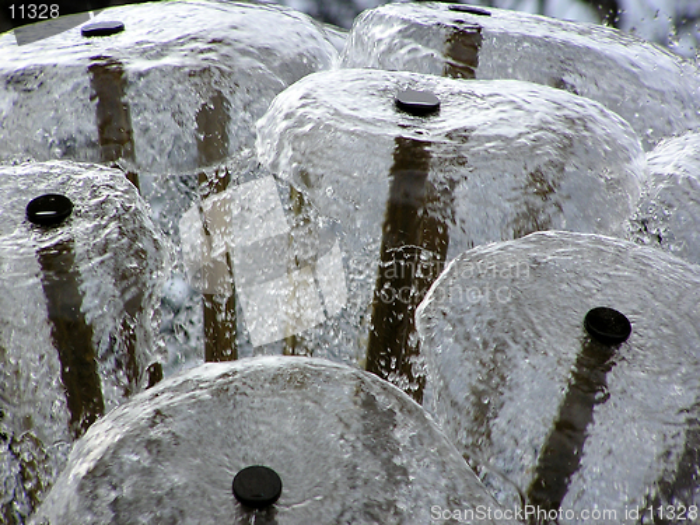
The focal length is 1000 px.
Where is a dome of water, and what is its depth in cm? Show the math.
Pixel: (441, 182)
Endpoints: (310, 202), (640, 149)
Apparent size = sqrt((640 - 310)**2 + (202 - 149)**2) = 334 px
Real size ~ 44.9 cm
Depth = focal length * real size / apparent size = 1000 * 44.9 / 334 = 134.4 cm
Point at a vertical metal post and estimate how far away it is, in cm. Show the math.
Pixel: (212, 186)
Endpoints: (212, 97), (220, 360)
Apparent size = sqrt((220 - 212)**2 + (360 - 97)**2) = 263 px
Real size ~ 42.1 cm
Depth = focal length * real size / apparent size = 1000 * 42.1 / 263 = 160.1 cm
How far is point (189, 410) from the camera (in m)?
1.086
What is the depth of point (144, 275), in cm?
131.1
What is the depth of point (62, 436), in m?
1.264
